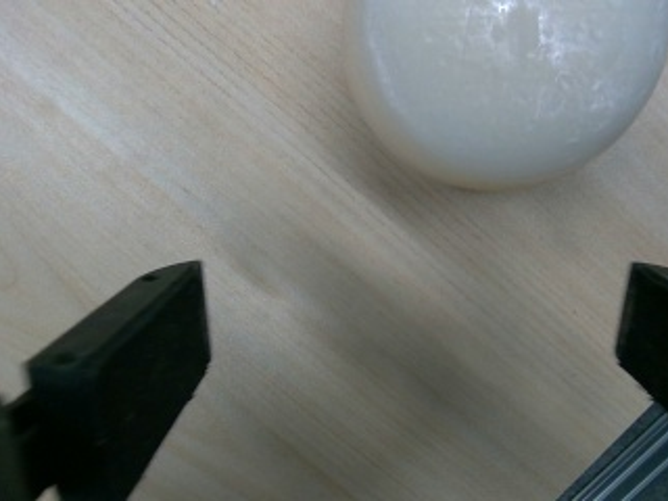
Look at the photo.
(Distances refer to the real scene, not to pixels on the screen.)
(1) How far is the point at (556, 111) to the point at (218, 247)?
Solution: Straight line: 9.4 centimeters.
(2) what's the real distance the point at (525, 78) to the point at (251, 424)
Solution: approx 12.3 centimeters
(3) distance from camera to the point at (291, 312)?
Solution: 13.5 centimeters from the camera.
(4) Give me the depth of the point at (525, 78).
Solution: The depth is 8.2 centimeters.
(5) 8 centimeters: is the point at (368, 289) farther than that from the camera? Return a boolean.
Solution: True
